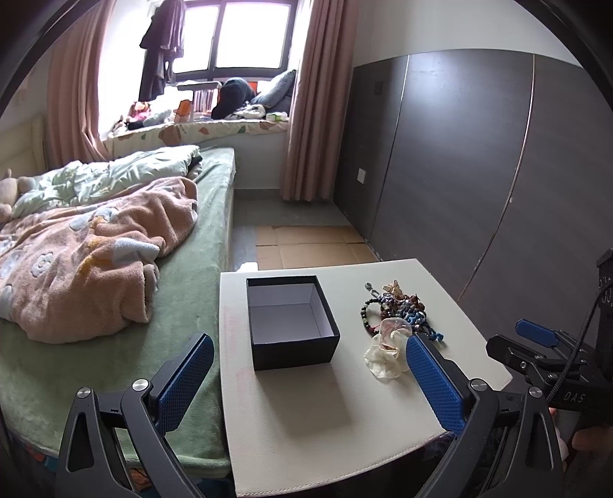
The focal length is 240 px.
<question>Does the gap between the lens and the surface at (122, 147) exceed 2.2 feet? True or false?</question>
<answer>true</answer>
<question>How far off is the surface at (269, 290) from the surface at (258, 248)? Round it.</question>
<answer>Around 3 feet, point to point.</answer>
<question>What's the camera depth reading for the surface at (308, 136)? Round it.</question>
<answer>5 feet, roughly.</answer>
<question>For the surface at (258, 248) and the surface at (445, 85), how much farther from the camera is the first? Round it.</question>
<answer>2 feet farther.</answer>
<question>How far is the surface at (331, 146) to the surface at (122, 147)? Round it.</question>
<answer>My estimate is 5 feet.</answer>
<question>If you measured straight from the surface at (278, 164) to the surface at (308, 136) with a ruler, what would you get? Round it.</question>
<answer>Best guess: 1 foot.</answer>
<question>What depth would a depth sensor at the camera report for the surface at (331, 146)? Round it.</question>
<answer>Approximately 5 feet.</answer>
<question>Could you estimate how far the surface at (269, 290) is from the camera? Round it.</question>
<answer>1 foot from the camera.</answer>
